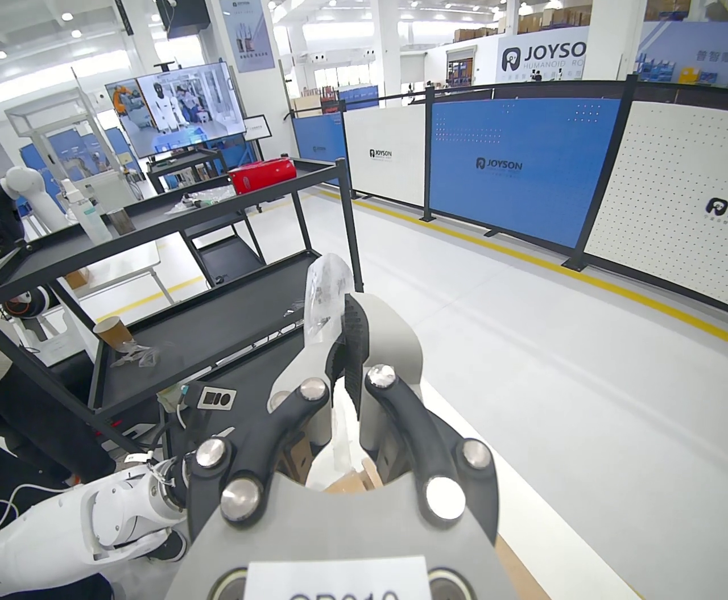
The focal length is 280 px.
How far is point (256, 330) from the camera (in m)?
0.756
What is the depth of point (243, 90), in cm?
307.6
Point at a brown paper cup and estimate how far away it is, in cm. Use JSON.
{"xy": [110, 330], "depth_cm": 75.0}
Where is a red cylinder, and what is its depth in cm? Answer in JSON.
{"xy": [248, 178], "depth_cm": 61.0}
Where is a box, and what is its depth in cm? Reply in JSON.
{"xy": [77, 280], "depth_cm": 141.6}
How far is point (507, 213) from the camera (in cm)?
217.3
